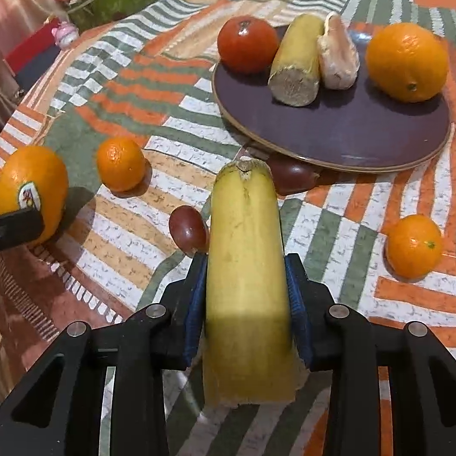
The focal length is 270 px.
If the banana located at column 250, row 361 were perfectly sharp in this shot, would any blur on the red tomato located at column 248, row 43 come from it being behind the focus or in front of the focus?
behind the focus
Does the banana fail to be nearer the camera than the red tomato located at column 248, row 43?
no
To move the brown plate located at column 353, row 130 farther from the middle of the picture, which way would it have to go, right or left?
right
